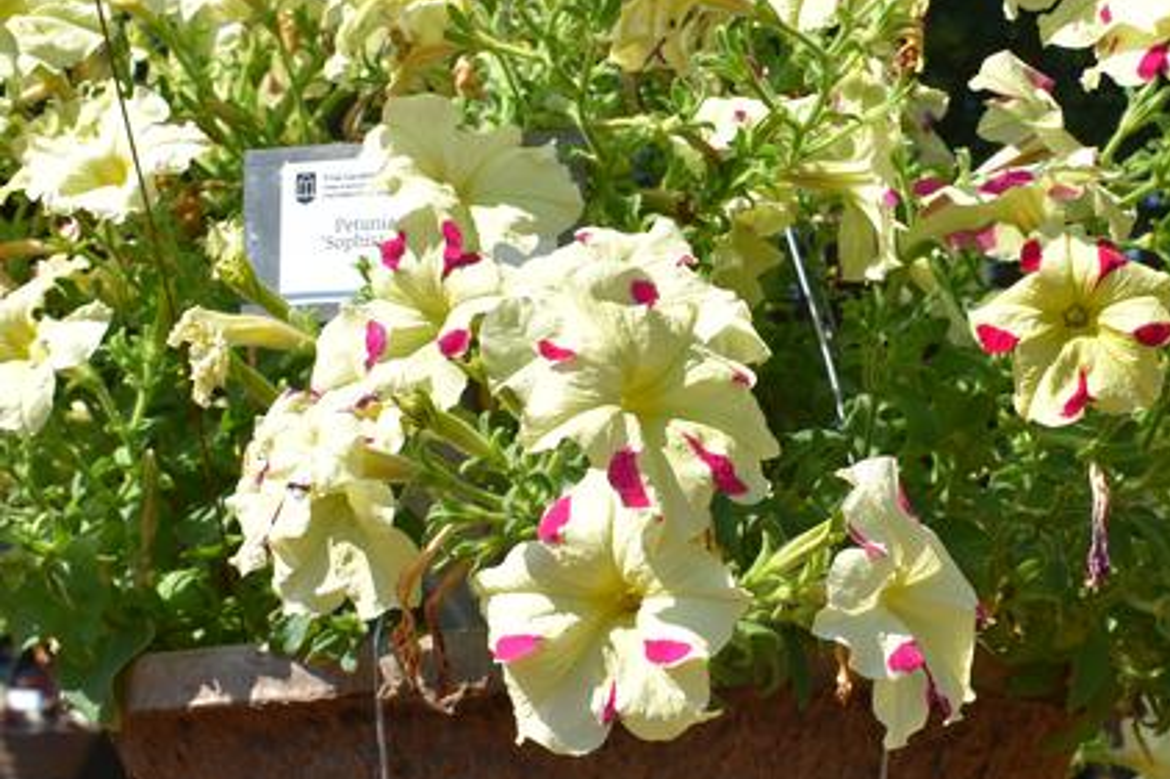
[INFO] depth reading for the plant label sign at (311,220): 1.5 m.
[INFO] pixel (1046,336) camera distance: 1.4 m.
[INFO] lens-to-pixel (201,456) distance: 1.5 m.
